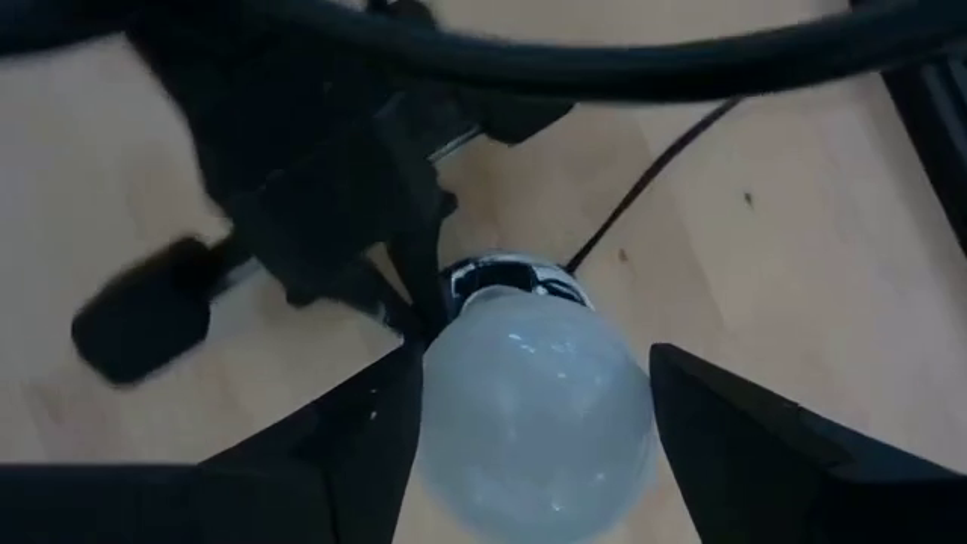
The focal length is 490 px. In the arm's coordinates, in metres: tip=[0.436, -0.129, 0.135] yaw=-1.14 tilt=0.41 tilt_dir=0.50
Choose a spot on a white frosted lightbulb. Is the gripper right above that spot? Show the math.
White frosted lightbulb: pixel (537, 416)
Going straight down, the gripper lands at: (535, 353)
Gap right in the image ≈ 0.000 m
Gap up in the image ≈ -0.014 m
Image right, in the arm's axes = (cos(yaw), sin(yaw)) = (cos(-1.14), sin(-1.14)) = (0.418, -0.909)
Image up, in the arm's axes = (-sin(yaw), cos(yaw)) = (0.909, 0.418)
Move = gap right × image right + gap up × image up = 0.000 × (0.418, -0.909) + (-0.014) × (0.909, 0.418) = (-0.013, -0.006) m
Goal = tip + move = (0.436, -0.129) + (-0.013, -0.006) = (0.423, -0.135) m
Length of the move = √((-0.013)² + (-0.006)²) = 0.014 m
Lined up (within 0.02 m)? 0.014 < 0.02, so yes
